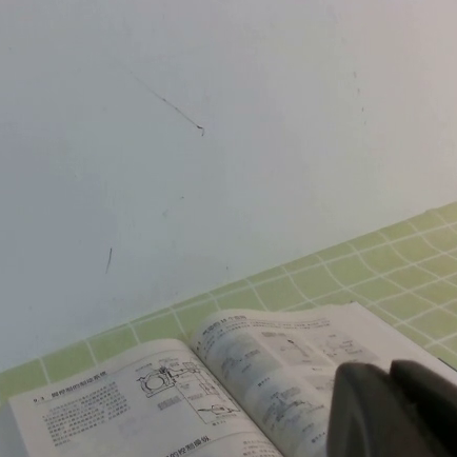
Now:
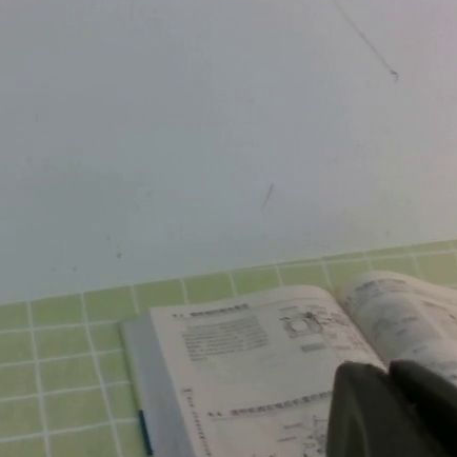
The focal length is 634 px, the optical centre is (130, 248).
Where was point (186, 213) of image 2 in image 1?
[29, 294]
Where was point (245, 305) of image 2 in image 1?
[104, 373]
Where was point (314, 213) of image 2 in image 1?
[153, 267]
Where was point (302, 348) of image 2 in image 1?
[159, 405]
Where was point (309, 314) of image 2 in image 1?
[162, 369]
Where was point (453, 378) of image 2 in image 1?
[297, 403]
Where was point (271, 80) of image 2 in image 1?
[79, 157]
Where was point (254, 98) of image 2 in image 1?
[68, 176]
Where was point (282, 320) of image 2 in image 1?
[139, 381]
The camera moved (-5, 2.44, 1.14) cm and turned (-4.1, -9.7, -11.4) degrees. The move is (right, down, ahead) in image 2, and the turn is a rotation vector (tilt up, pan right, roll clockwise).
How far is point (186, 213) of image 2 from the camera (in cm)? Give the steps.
Same point in image 1: (29, 294)
Lens distortion: small
Without the rotation = (29, 294) rotated by (4.1, 9.7, 11.4) degrees = (134, 238)
Disparity in x = 134 - 186 = -52 px
Pixels from centre = 134 - 130 = 4 px
Depth = (focal length · move right - pixels from centre · move ahead) / disparity = (634 · (-5) - 4 · 1.14) / (-52) = (-3170 - 4.56) / (-52) = -3174.56 / (-52) = 61.0 cm
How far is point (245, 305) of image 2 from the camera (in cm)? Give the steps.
Same point in image 1: (104, 373)
Lens distortion: small
Without the rotation = (104, 373) rotated by (4.1, 9.7, 11.4) degrees = (191, 330)
Disparity in x = 191 - 245 = -54 px
Pixels from centre = 191 - 130 = 61 px
Depth = (focal length · move right - pixels from centre · move ahead) / disparity = (634 · (-5) - 61 · 1.14) / (-54) = (-3170 - 69.54) / (-54) = -3239.54 / (-54) = 60.0 cm
